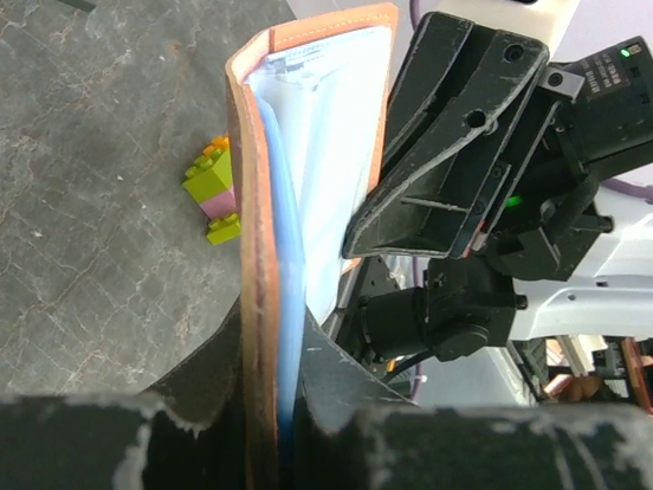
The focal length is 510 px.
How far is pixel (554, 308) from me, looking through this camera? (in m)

I'd estimate 0.423 meters.

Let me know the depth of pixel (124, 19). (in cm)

35.9 centimeters or so.

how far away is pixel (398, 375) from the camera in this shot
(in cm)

Estimated at 53.5 centimeters.

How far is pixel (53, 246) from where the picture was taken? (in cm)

It's 26.4 centimeters away.

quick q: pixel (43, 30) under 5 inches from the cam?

Nope.

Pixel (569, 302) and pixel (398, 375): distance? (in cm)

Around 18.6 centimeters.

